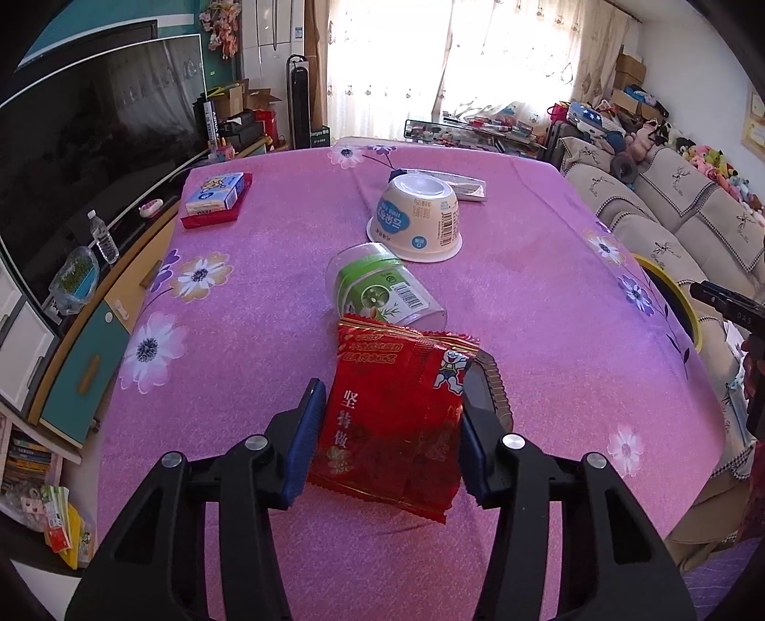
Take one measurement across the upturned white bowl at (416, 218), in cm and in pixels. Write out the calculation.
Physical size ≈ 8.1 cm
Edges: (378, 200), (461, 236)
Apparent size = √((461 − 378)² + (236 − 200)²) = 90 px
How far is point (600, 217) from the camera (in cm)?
130.8
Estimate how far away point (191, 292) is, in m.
0.217
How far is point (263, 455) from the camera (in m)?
0.070
